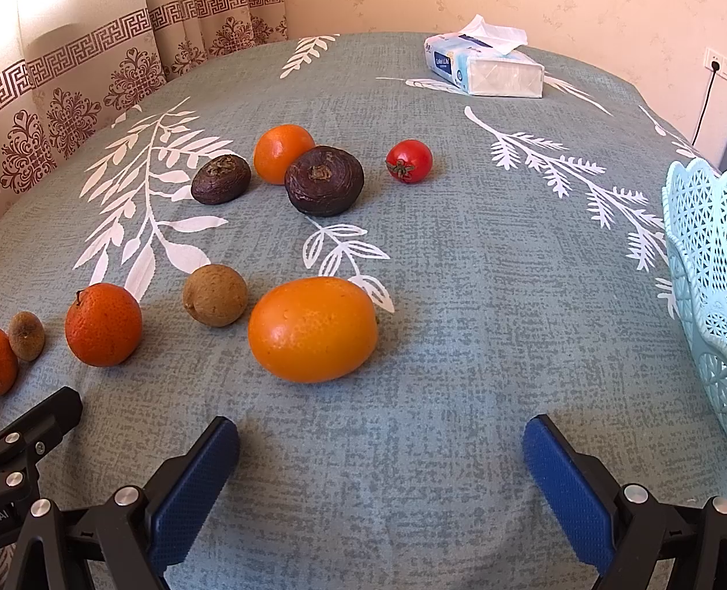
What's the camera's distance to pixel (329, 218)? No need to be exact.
19 centimeters.

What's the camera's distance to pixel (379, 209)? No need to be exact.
19 centimeters.

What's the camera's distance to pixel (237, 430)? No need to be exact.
11 centimeters.

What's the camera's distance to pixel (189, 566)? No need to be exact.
8 centimeters.

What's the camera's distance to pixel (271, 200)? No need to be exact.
20 centimeters.

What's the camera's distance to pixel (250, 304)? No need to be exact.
15 centimeters.

